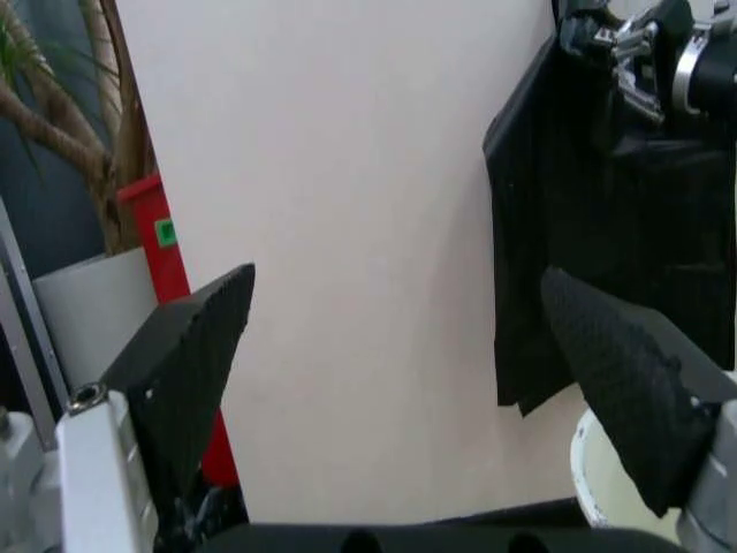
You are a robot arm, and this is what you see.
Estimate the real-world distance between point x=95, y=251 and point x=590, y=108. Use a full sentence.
The actual distance between point x=95, y=251 and point x=590, y=108 is close to 114.6 cm.

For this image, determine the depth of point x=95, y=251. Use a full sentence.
Point x=95, y=251 has a depth from the camera of 99.4 cm.

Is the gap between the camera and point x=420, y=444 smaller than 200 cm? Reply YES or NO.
YES.

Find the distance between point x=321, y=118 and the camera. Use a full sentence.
Point x=321, y=118 sits 53.1 cm from the camera.

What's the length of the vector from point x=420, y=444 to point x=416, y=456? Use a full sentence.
The vector from point x=420, y=444 to point x=416, y=456 has a length of 1.9 cm.

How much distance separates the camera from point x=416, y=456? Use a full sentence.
Point x=416, y=456 has a depth from the camera of 61.4 cm.

